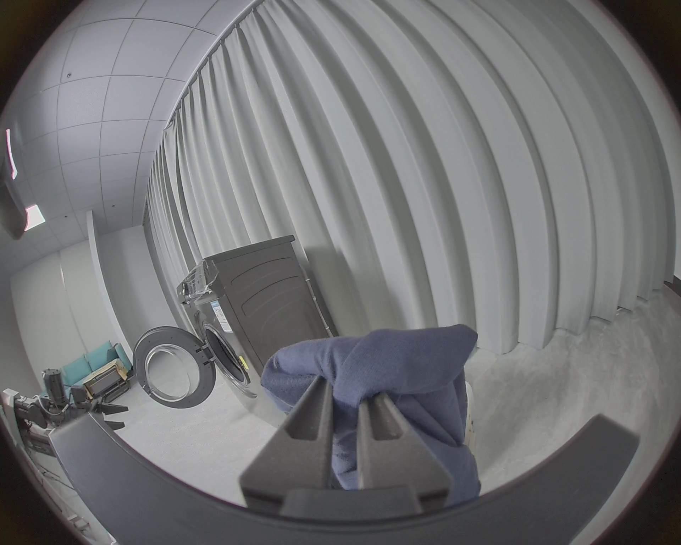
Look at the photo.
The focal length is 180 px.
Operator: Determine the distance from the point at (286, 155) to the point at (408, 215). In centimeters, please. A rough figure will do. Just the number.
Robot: 70
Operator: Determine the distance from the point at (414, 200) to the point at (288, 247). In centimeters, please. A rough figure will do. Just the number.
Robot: 56
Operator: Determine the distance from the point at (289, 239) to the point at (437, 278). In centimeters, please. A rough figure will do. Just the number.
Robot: 67
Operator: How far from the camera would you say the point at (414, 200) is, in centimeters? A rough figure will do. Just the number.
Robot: 70
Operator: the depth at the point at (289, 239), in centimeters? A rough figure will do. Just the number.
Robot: 79
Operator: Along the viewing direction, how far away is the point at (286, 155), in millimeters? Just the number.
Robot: 869
